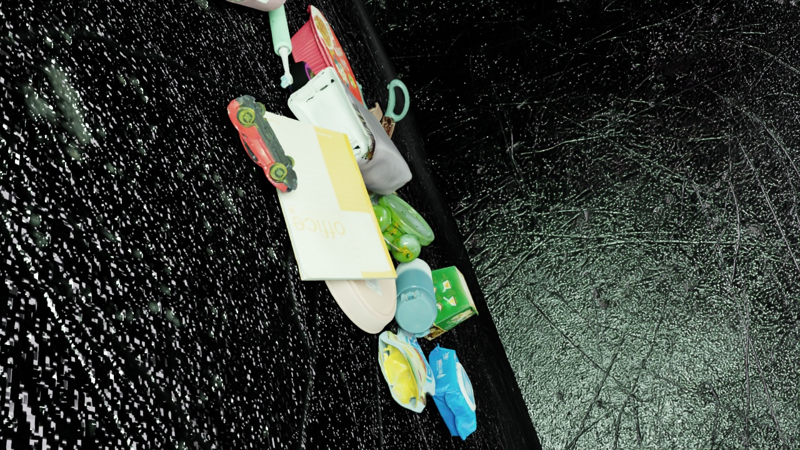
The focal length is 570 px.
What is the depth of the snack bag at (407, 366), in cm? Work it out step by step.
Edges: (386, 330), (420, 412)
Real size across the view ≈ 12.2 cm
Apparent size = sqrt((420 - 386)^2 + (412 - 330)^2) = 89 px
Depth = focal length * real size / apparent size = 570 * 12.2 / 89 = 78.1 cm
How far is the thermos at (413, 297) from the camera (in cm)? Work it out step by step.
Edges: (418, 258), (416, 336)
Real size across the view ≈ 12.0 cm
Apparent size = sqrt((418 - 416)^2 + (336 - 258)^2) = 78 px
Depth = focal length * real size / apparent size = 570 * 12.0 / 78 = 87.7 cm
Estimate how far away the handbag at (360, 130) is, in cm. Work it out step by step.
Edges: (306, 83), (399, 189)
Real size across the view ≈ 20.9 cm
Apparent size = sqrt((399 - 306)^2 + (189 - 83)^2) = 141 px
Depth = focal length * real size / apparent size = 570 * 20.9 / 141 = 84.5 cm
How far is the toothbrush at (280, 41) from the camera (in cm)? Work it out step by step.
Edges: (276, 9), (289, 85)
Real size across the view ≈ 11.6 cm
Apparent size = sqrt((289 - 276)^2 + (85 - 9)^2) = 77 px
Depth = focal length * real size / apparent size = 570 * 11.6 / 77 = 85.9 cm
